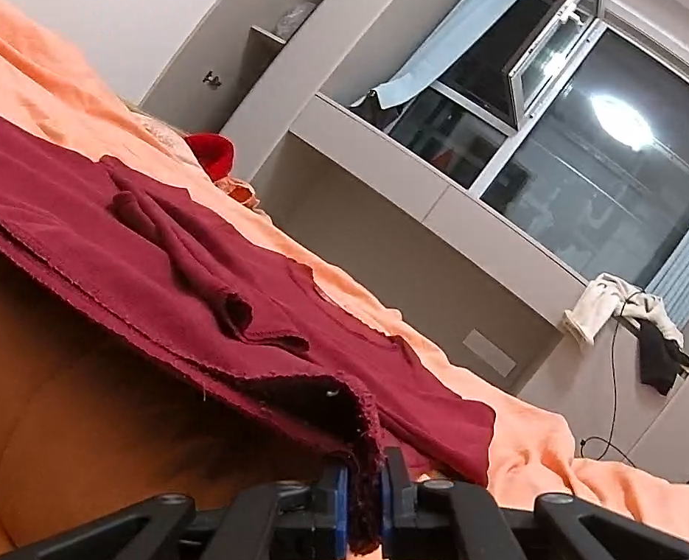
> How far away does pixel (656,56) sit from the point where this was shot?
roughly 239cm
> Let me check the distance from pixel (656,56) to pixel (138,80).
roughly 255cm
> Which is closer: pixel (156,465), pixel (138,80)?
pixel (156,465)
